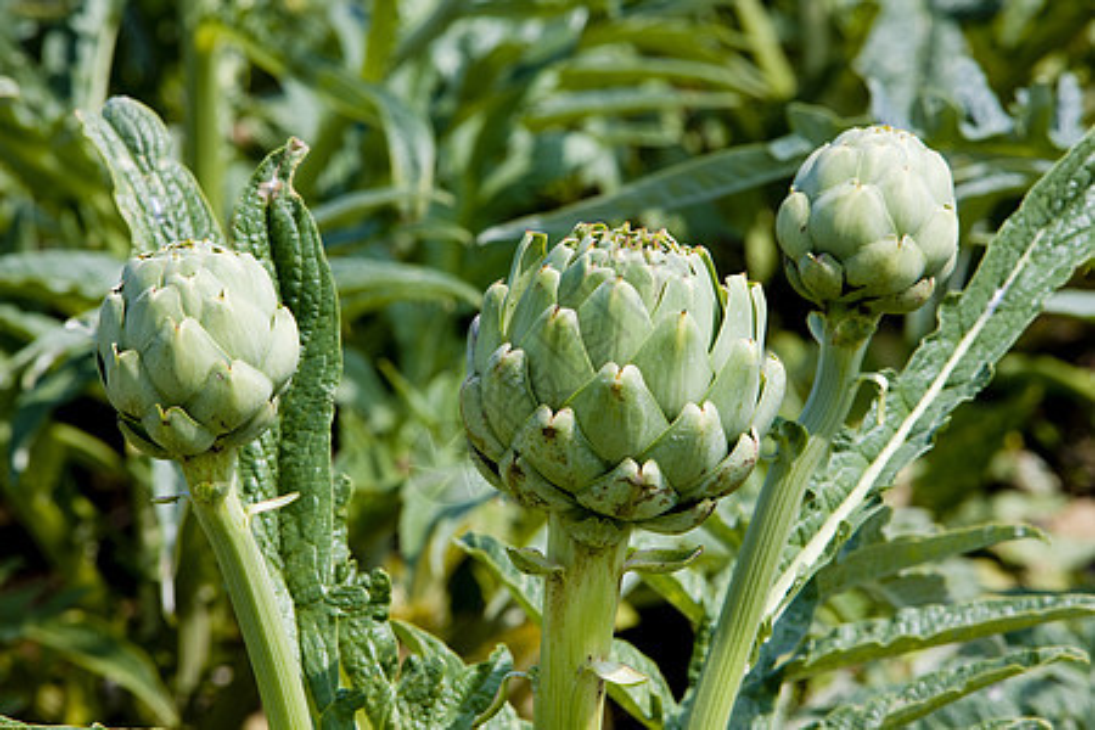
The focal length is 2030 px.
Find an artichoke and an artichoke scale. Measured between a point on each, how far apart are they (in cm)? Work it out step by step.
Artichoke: pixel (619, 380), depth ≈ 59.2 cm
Artichoke scale: pixel (675, 363), depth ≈ 59.8 cm
Gap in the image plane ≈ 1.7 cm
Depth gap = 59.8 − 59.2 = 0.6 cm
Total distance = √(gap in the image plane² + depth gap²) = √(1.7² + 0.6²) = 1.8 cm
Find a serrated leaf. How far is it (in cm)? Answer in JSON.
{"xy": [300, 407], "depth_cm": 72.3}
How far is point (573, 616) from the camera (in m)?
0.649
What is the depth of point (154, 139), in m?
0.766
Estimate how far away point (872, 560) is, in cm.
85.9
